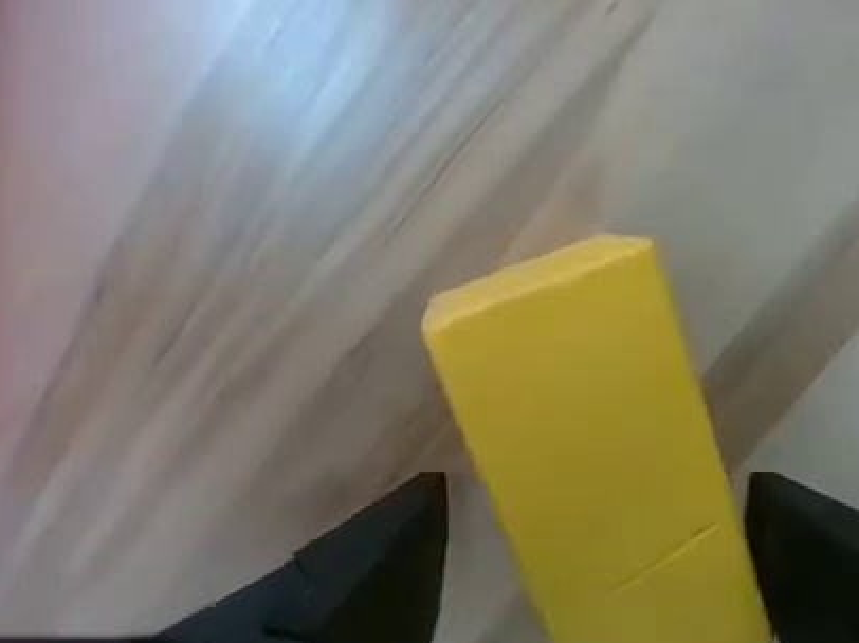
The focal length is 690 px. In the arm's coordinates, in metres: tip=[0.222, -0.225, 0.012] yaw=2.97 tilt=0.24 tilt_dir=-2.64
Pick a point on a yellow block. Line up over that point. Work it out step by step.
Yellow block: pixel (597, 468)
Spot straight below the gripper: (590, 504)
Gap right in the image ~ -0.007 m
Gap up in the image ~ 0.015 m
Image right, in the arm's axes = (cos(yaw), sin(yaw)) = (cos(2.97), sin(2.97)) = (-0.985, 0.171)
Image up, in the arm's axes = (-sin(yaw), cos(yaw)) = (-0.171, -0.985)
Move = gap right * image right + gap up * image up = -0.007 * (-0.985, 0.171) + 0.015 * (-0.171, -0.985) = (0.004, -0.016) m
Target = tip + move = (0.222, -0.225) + (0.004, -0.016) = (0.226, -0.241) m
Length of the move = sqrt(0.004**2 + (-0.016)**2) = 0.016 m
Lined up already (within 0.02 m)? 0.016 < 0.02, so yes
